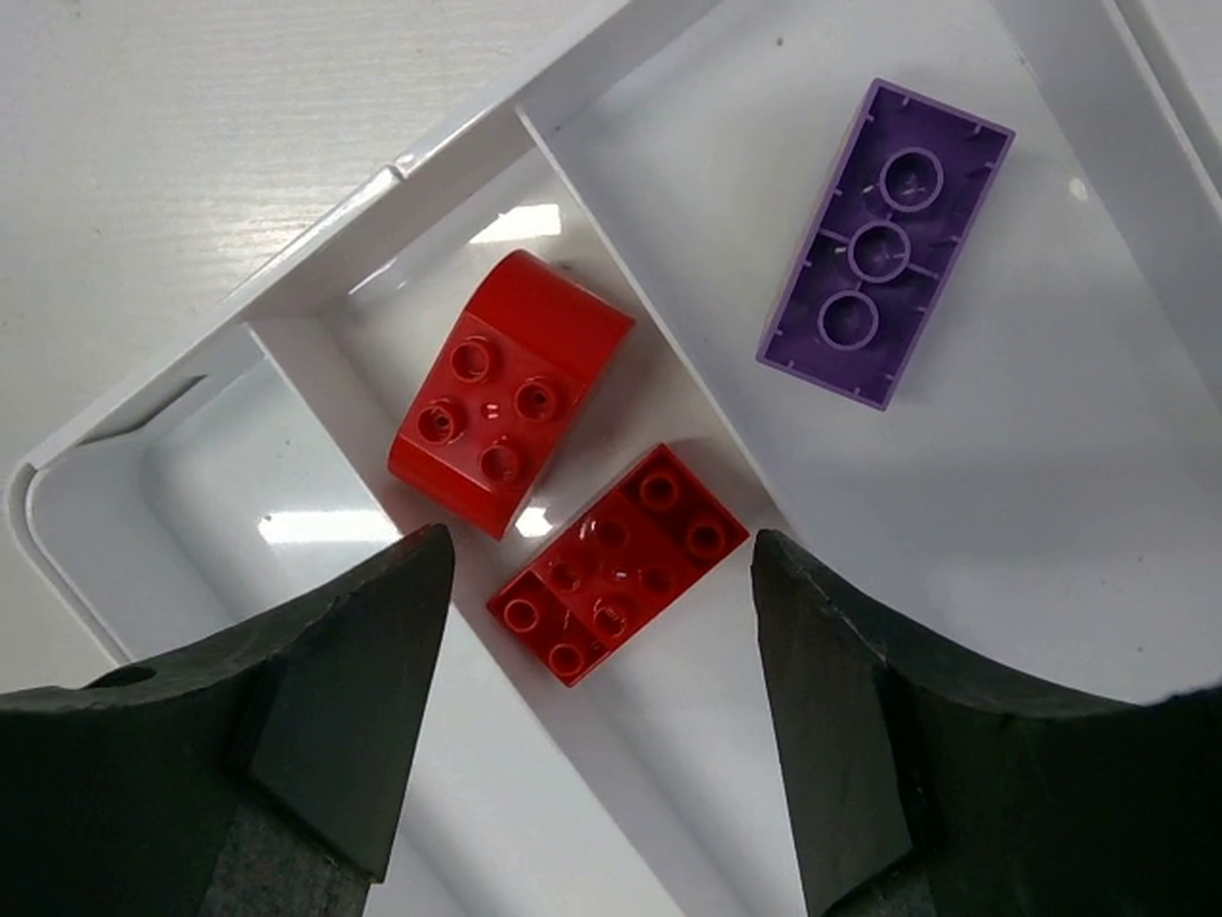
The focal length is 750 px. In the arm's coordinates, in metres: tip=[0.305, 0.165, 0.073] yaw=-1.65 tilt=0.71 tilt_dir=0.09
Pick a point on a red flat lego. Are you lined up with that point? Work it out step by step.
Red flat lego: at (615, 560)
Spot straight below the gripper: (626, 507)
Error right in the picture ≈ -0.003 m
Error up in the picture ≈ -0.013 m
Picture right, in the arm's axes = (cos(yaw), sin(yaw)) = (cos(-1.65), sin(-1.65)) = (-0.079, -0.997)
Picture up, in the arm's axes = (-sin(yaw), cos(yaw)) = (0.997, -0.079)
Move = error right * picture right + error up * picture up = -0.003 * (-0.079, -0.997) + (-0.013) * (0.997, -0.079) = (-0.013, 0.004) m
New position = tip + move = (0.305, 0.165) + (-0.013, 0.004) = (0.292, 0.169) m
Distance to move = sqrt((-0.013)^2 + 0.004^2) = 0.014 m
Lined up (within 0.02 m)? 0.014 < 0.02, so yes
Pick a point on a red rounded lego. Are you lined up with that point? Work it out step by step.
Red rounded lego: at (506, 394)
Spot straight below the gripper: (626, 507)
Error right in the picture ≈ -0.023 m
Error up in the picture ≈ 0.029 m
Picture right, in the arm's axes = (cos(yaw), sin(yaw)) = (cos(-1.65), sin(-1.65)) = (-0.079, -0.997)
Picture up, in the arm's axes = (-sin(yaw), cos(yaw)) = (0.997, -0.079)
Move = error right * picture right + error up * picture up = -0.023 * (-0.079, -0.997) + 0.029 * (0.997, -0.079) = (0.031, 0.021) m
New position = tip + move = (0.305, 0.165) + (0.031, 0.021) = (0.336, 0.186) m
Distance to move = sqrt(0.031^2 + 0.021^2) = 0.037 m
Lined up (within 0.02 m)? 0.037 >= 0.02, so no
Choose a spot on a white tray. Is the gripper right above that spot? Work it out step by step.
White tray: at (457, 138)
Spot straight below the gripper: (626, 507)
Error right in the picture ≈ -0.032 m
Error up in the picture ≈ 0.082 m
Picture right, in the arm's axes = (cos(yaw), sin(yaw)) = (cos(-1.65), sin(-1.65)) = (-0.079, -0.997)
Picture up, in the arm's axes = (-sin(yaw), cos(yaw)) = (0.997, -0.079)
Move = error right * picture right + error up * picture up = -0.032 * (-0.079, -0.997) + 0.082 * (0.997, -0.079) = (0.084, 0.025) m
New position = tip + move = (0.305, 0.165) + (0.084, 0.025) = (0.389, 0.190) m
Distance to move = sqrt(0.084^2 + 0.025^2) = 0.088 m
Lined up (within 0.02 m)? 0.088 >= 0.02, so no
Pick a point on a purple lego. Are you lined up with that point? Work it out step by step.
Purple lego: at (888, 241)
Spot straight below the gripper: (626, 507)
Error right in the picture ≈ 0.057 m
Error up in the picture ≈ 0.062 m
Picture right, in the arm's axes = (cos(yaw), sin(yaw)) = (cos(-1.65), sin(-1.65)) = (-0.079, -0.997)
Picture up, in the arm's axes = (-sin(yaw), cos(yaw)) = (0.997, -0.079)
Move = error right * picture right + error up * picture up = 0.057 * (-0.079, -0.997) + 0.062 * (0.997, -0.079) = (0.057, -0.062) m
New position = tip + move = (0.305, 0.165) + (0.057, -0.062) = (0.362, 0.103) m
Distance to move = sqrt(0.057^2 + (-0.062)^2) = 0.084 m
Lined up (within 0.02 m)? 0.084 >= 0.02, so no
